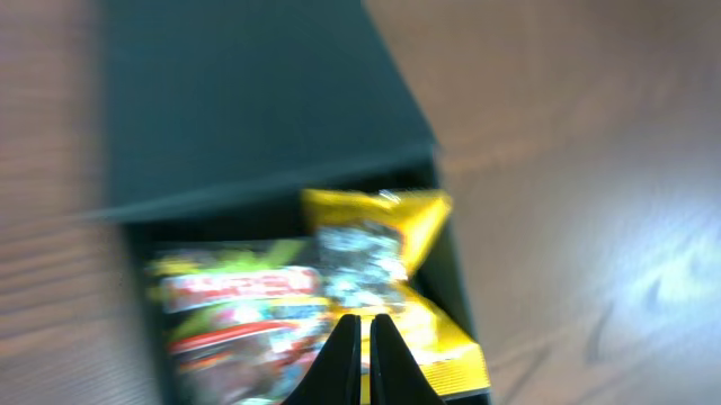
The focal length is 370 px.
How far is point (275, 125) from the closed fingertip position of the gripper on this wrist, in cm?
15.5

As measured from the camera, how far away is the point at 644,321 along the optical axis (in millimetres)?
383

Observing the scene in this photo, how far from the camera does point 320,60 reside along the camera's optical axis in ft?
0.811

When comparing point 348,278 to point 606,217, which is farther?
point 606,217

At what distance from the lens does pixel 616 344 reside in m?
0.372

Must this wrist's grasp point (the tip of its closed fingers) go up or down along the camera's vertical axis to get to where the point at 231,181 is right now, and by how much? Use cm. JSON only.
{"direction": "up", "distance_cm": 4.5}

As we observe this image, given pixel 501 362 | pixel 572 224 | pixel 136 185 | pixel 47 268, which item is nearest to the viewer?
pixel 136 185

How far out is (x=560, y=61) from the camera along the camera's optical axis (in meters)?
0.369

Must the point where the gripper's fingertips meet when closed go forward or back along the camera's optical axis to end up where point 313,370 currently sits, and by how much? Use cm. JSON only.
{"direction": "back", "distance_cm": 3.1}

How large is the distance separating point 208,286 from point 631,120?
1.458ft

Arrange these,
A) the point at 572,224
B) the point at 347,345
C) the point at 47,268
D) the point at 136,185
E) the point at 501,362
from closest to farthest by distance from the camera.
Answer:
the point at 347,345 < the point at 136,185 < the point at 47,268 < the point at 501,362 < the point at 572,224

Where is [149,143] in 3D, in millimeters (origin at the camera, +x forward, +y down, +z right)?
(202, -33, -119)

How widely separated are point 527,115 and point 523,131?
1.7cm

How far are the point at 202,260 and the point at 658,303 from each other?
0.455m

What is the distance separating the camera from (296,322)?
0.259m

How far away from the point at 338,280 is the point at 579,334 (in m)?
0.265

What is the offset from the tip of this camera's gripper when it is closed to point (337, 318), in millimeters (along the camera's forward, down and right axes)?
(169, 50, -18)

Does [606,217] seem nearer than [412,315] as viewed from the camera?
No

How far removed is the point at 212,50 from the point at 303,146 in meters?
0.099

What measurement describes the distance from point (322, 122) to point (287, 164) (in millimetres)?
37

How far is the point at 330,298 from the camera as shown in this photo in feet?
0.851

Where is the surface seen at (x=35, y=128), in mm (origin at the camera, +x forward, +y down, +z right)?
(243, -50, -220)

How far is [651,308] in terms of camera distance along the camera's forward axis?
0.387 meters

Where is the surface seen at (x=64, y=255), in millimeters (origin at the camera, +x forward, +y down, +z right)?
(244, 36, -202)

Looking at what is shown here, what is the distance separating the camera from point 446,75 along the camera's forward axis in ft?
1.089

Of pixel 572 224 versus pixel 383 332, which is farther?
pixel 572 224

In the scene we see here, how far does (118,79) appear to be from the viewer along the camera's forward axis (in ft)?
0.723
